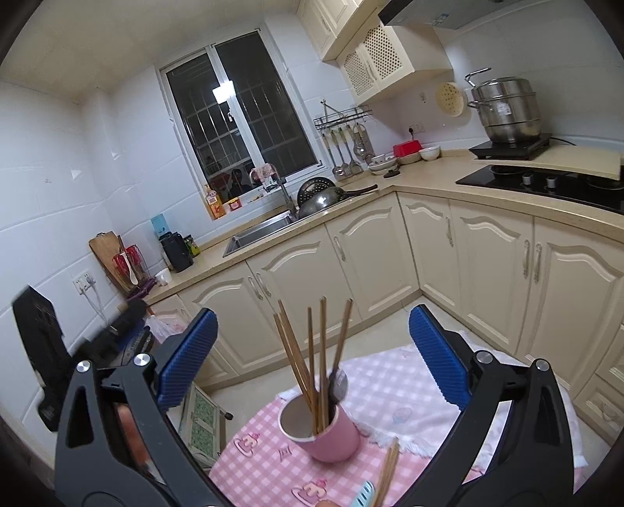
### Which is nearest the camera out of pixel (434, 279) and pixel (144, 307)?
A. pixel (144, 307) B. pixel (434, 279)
A

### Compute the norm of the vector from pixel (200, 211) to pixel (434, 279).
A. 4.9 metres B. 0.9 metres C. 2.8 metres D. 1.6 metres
D

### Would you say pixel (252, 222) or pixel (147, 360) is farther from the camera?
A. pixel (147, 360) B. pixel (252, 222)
B

